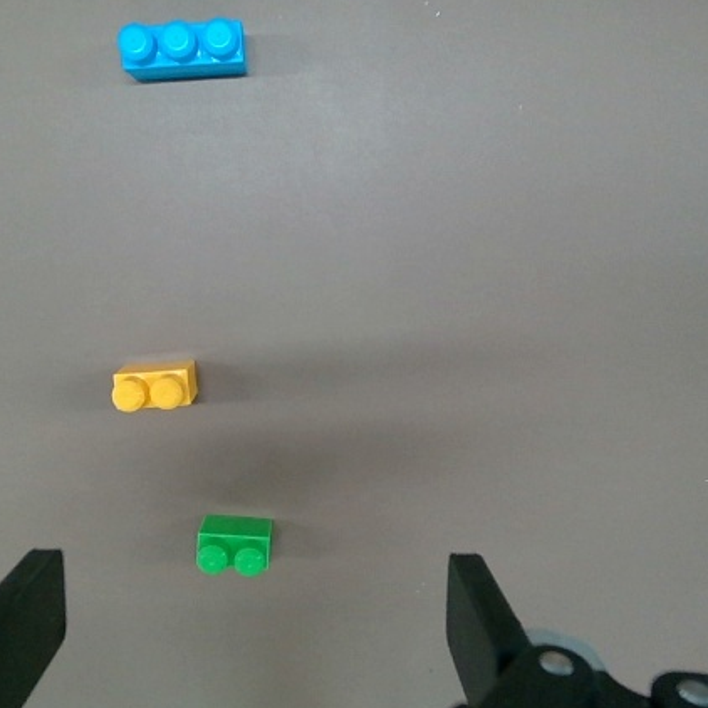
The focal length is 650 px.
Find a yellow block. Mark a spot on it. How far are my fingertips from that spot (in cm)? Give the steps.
Where the fingertips would meet: pixel (259, 566), depth ~ 16.4 cm
Yellow block: pixel (166, 385), depth ~ 53.4 cm
Ahead = object depth - fingertip depth = 53.4 - 16.4 = 37.0 cm
Right of the fingertips ~ -9.9 cm
Down from the fingertips ~ -1.0 cm
Straight-line distance = sqrt(ahead**2 + right**2 + down**2) = sqrt(37.0**2 + (-9.9)**2 + (-1.0)**2) = 38.3 cm
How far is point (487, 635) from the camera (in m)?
0.123
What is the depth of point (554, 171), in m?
0.550
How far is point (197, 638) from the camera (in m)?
0.624
